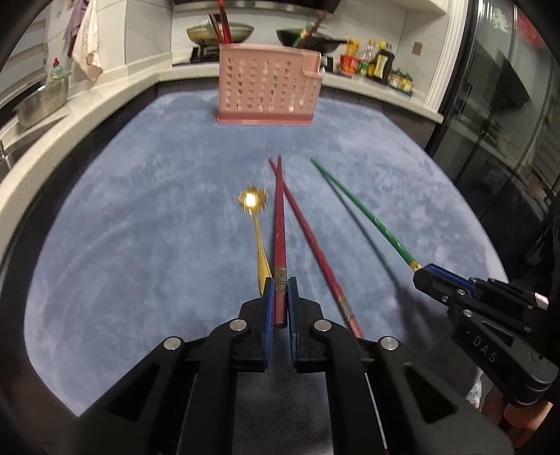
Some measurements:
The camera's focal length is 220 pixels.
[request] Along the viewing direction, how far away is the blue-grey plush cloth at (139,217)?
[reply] Around 7.5 inches.
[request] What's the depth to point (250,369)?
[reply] Maybe 2.5 inches.
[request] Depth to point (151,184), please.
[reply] It's about 8.8 inches away.
